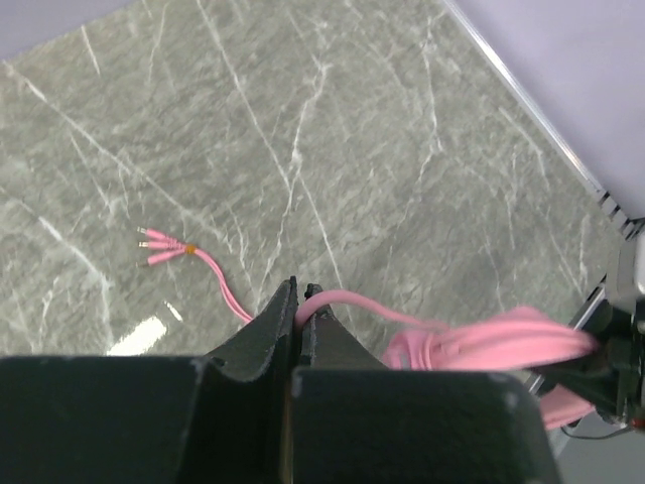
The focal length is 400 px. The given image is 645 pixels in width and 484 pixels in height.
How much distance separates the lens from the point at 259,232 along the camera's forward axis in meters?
0.472

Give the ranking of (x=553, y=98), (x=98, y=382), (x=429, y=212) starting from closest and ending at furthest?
(x=98, y=382) < (x=429, y=212) < (x=553, y=98)

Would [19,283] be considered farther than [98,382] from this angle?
Yes

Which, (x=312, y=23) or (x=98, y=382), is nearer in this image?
(x=98, y=382)

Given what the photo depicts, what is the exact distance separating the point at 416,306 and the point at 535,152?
0.333 meters

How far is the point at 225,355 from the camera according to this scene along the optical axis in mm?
79

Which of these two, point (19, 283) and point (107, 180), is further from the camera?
point (107, 180)

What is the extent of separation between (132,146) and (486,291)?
49.0 cm

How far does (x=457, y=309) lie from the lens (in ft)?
1.734

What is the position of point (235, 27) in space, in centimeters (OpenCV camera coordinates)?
(-11.3, -28.5, 51.5)

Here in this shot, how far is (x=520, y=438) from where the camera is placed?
0.029 m

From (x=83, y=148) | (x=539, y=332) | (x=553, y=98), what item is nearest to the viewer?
(x=539, y=332)

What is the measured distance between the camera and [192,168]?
46.4cm

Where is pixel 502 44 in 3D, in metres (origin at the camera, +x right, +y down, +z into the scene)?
(0.308, -0.339, 0.664)

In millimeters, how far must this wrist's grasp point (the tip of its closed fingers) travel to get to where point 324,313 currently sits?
41

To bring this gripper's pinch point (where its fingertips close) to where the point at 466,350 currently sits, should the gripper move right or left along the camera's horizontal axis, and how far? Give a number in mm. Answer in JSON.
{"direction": "right", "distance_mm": 118}

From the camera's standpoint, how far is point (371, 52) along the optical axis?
570 mm

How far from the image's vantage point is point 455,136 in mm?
583

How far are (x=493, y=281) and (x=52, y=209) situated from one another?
0.552m

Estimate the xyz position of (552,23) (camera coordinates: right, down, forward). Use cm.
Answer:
(35.4, -33.7, 59.6)

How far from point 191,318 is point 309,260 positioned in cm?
15.1

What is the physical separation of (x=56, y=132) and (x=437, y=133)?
1.593 ft

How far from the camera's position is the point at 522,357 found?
0.285 metres

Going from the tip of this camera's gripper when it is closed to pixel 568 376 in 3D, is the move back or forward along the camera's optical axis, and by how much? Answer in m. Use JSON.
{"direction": "forward", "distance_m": 0.164}

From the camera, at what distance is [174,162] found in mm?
459

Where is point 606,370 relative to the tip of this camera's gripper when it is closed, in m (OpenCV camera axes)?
(0.200, 0.068, 0.116)

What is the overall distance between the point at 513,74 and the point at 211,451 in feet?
2.551
